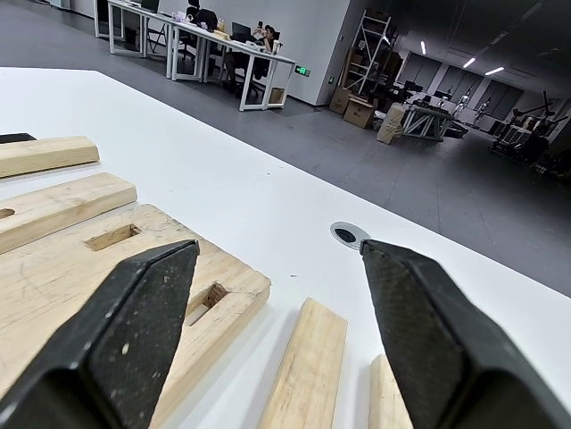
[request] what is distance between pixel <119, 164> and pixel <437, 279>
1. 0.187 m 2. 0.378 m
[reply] 2
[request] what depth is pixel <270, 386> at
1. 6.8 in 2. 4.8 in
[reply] 1
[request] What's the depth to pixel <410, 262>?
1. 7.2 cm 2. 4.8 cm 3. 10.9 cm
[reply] 1
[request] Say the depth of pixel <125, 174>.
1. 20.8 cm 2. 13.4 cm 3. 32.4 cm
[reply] 3
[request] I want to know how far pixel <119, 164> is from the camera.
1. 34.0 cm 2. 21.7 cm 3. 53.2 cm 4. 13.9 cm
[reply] 1
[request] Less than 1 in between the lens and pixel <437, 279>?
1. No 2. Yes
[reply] 1
